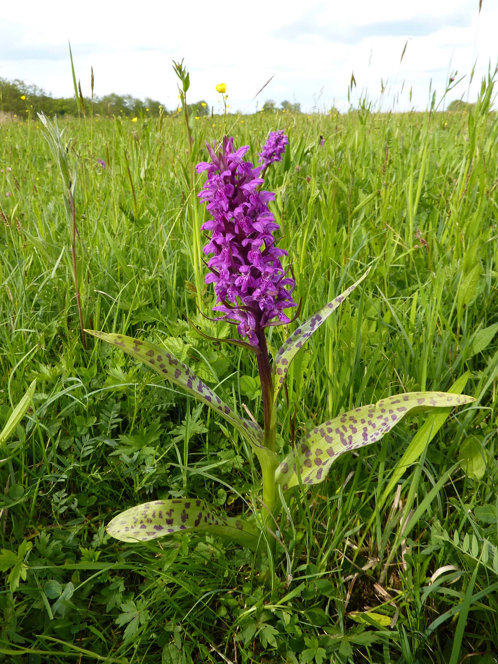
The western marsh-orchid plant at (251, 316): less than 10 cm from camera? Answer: Nope
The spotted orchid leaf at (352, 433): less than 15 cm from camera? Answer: Nope
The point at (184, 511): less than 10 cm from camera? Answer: Nope
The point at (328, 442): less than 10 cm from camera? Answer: Nope
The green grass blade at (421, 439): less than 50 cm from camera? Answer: Yep
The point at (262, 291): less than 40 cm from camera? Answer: Yep
